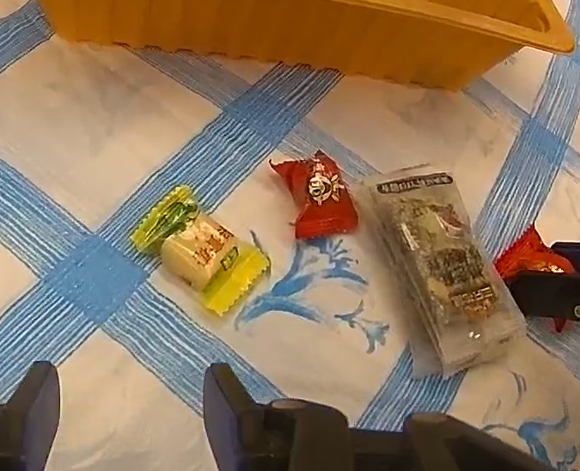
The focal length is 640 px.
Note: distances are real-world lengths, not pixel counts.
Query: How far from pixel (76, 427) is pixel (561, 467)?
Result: About 0.191 meters, straight-line.
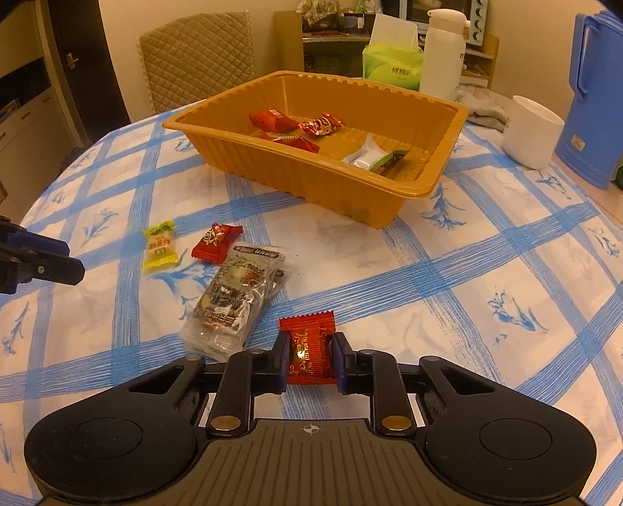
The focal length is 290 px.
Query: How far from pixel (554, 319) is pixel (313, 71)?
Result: About 1.337 meters, straight-line.
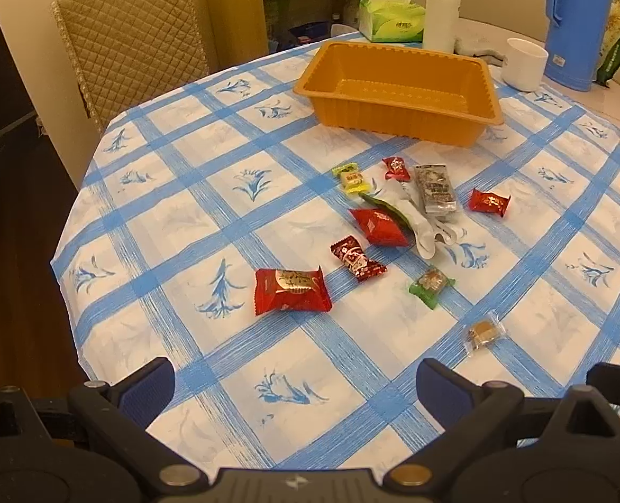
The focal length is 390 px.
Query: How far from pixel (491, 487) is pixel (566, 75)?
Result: About 0.896 meters, straight-line.
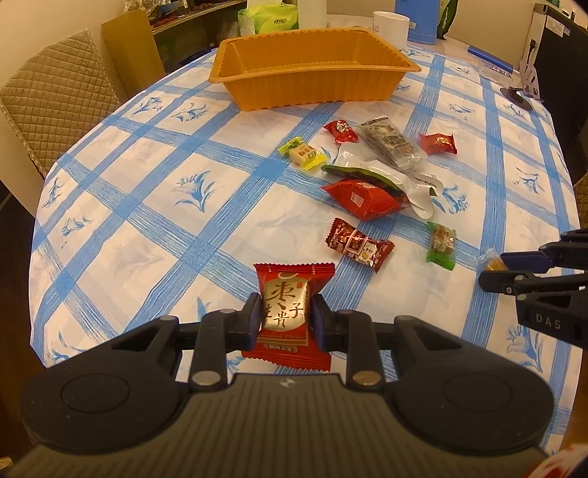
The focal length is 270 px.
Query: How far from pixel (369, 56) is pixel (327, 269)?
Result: About 0.421 meters, straight-line.
